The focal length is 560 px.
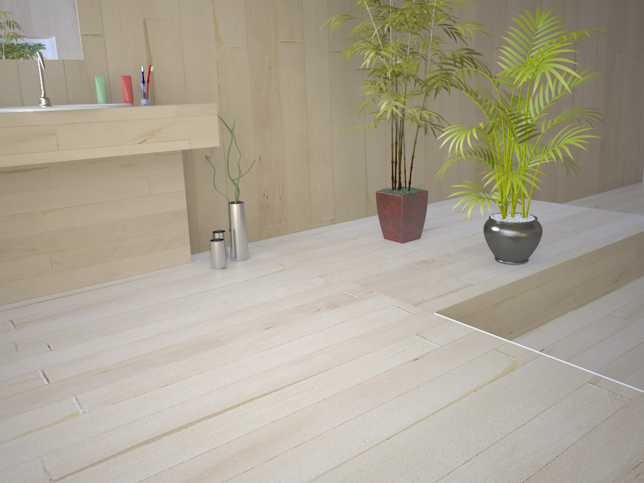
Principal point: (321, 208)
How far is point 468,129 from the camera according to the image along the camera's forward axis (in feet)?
13.5

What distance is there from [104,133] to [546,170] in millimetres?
3914

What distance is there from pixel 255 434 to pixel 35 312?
1279 mm

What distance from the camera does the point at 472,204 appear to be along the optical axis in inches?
94.9

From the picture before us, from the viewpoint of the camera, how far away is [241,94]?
2.94 meters

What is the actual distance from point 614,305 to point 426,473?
1.94m

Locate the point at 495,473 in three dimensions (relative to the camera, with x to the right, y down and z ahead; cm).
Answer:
(37, 56, 118)

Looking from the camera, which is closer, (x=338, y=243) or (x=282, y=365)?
(x=282, y=365)

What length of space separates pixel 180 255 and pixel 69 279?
1.68 feet

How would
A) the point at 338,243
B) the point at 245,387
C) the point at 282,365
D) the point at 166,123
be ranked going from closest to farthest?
the point at 245,387
the point at 282,365
the point at 166,123
the point at 338,243

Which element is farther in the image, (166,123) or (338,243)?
(338,243)

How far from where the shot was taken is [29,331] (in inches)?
79.0

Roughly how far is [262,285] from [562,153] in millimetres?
3596

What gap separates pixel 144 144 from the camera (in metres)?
2.13

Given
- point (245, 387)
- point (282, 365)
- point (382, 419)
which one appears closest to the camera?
point (382, 419)

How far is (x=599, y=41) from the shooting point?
5.06m

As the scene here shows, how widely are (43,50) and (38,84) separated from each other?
14cm

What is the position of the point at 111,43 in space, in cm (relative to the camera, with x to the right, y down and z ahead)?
(-95, -74, 251)

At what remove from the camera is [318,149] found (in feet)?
10.8

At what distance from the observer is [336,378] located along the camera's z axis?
159 cm

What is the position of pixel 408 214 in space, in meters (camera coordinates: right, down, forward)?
(0.45, 0.04, 2.92)

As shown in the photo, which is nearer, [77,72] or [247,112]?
[77,72]

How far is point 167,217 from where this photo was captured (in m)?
2.65
